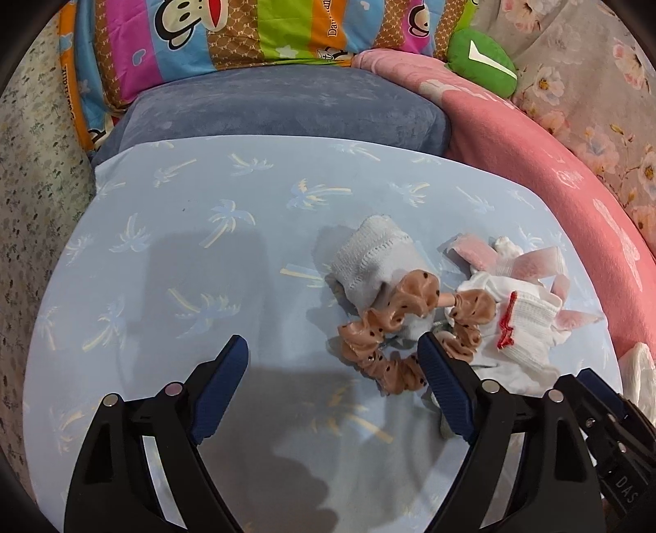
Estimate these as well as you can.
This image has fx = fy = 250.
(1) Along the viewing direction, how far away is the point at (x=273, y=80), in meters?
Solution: Around 0.447 m.
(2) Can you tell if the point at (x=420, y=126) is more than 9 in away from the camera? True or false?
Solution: True.
